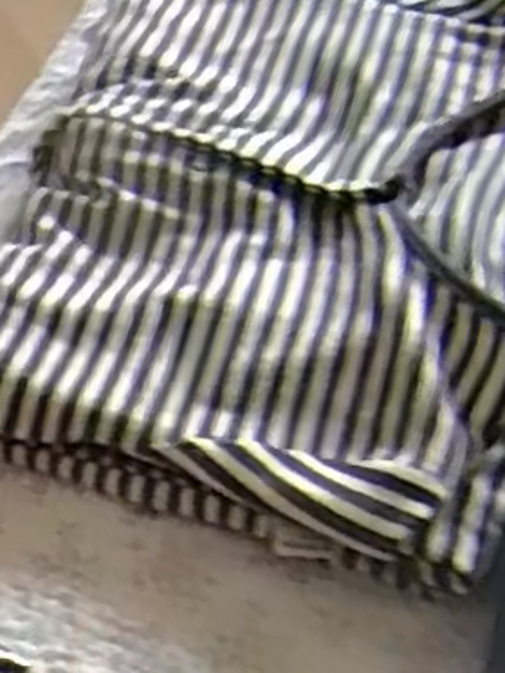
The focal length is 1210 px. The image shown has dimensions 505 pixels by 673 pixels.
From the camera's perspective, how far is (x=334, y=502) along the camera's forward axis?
0.386 metres

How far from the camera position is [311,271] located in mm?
448

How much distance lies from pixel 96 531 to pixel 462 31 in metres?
0.279

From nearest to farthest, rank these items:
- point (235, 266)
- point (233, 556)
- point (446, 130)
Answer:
point (233, 556) → point (235, 266) → point (446, 130)

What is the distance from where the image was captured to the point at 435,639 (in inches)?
15.41

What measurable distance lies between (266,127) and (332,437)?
6.20 inches

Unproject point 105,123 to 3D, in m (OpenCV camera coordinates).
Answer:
(-0.059, -0.084, 0.480)

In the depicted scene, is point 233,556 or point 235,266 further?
point 235,266

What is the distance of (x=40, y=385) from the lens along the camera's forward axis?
41.2 cm

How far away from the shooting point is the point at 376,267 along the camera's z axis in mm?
435

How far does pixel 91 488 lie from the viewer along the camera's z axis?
0.419 m

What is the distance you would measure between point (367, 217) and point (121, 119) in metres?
0.106

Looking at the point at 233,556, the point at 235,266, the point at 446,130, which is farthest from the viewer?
the point at 446,130

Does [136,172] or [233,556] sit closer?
[233,556]

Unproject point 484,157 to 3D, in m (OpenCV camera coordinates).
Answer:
(0.089, -0.069, 0.479)

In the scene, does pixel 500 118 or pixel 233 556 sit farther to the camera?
pixel 500 118

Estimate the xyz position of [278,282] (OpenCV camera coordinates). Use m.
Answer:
(0.009, -0.020, 0.445)

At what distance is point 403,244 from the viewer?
1.444 ft

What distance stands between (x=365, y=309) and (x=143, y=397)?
0.083 meters

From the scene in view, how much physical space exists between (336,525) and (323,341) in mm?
66

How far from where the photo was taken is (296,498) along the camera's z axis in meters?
0.392

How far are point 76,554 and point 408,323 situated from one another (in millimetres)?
137

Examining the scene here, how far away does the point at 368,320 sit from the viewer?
1.386 feet
